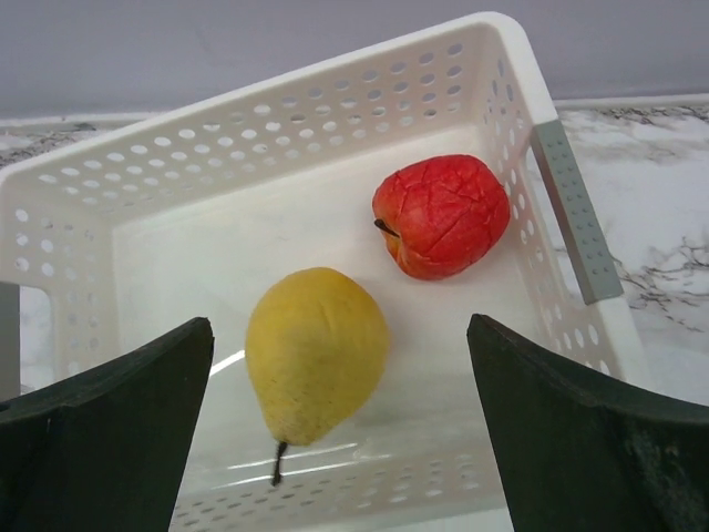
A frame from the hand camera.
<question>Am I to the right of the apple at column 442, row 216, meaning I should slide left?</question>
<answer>No</answer>
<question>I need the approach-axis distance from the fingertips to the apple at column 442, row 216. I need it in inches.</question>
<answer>About 2.9 inches</answer>
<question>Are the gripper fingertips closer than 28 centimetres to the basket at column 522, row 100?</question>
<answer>Yes</answer>
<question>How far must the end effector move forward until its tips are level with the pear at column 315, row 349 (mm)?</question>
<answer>About 22 millimetres</answer>
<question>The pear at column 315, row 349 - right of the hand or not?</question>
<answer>No</answer>
